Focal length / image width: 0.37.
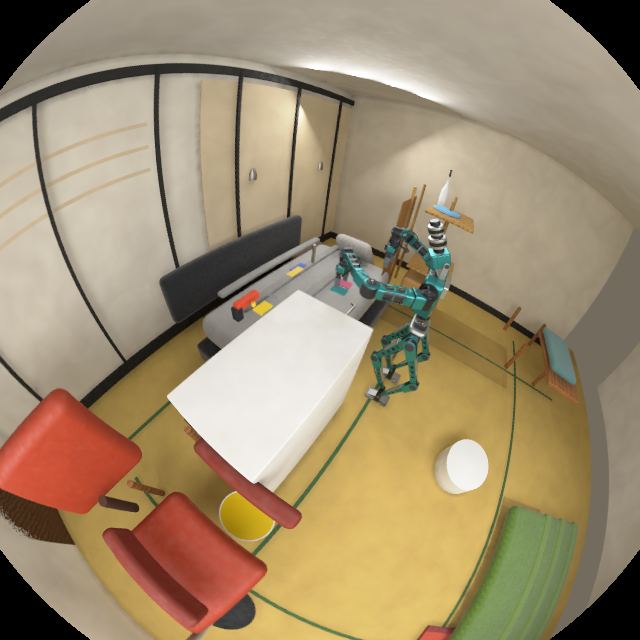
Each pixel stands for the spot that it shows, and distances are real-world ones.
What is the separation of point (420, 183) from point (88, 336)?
4.123 metres

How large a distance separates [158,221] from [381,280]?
86.96 inches

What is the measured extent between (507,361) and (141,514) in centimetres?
412.2

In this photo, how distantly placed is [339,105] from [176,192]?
8.093 feet

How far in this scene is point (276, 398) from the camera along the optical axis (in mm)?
922

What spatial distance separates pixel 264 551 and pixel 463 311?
3.588m

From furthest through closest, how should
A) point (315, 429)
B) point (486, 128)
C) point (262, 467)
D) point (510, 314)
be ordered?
point (510, 314) > point (486, 128) > point (315, 429) > point (262, 467)

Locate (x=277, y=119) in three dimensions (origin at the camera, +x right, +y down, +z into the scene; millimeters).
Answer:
(-427, -2015, 1760)

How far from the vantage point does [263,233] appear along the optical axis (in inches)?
94.64

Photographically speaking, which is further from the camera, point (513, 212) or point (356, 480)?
point (513, 212)

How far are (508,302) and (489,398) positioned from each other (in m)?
1.735

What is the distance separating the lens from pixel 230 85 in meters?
1.152

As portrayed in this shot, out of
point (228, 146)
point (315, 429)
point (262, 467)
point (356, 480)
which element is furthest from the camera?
point (228, 146)

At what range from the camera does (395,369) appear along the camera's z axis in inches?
81.09

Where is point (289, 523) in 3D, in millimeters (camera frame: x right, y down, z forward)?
(-108, 718, 616)

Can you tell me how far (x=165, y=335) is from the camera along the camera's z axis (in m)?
2.026

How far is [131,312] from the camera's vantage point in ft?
5.255

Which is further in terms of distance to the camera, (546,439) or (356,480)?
(546,439)

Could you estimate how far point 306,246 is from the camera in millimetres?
2728

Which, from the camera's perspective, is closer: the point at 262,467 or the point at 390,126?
the point at 262,467

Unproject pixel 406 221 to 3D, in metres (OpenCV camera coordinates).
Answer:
(0.933, -1.062, 2.293)

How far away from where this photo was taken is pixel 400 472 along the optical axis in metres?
1.482

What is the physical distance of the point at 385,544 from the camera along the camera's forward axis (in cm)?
106.8
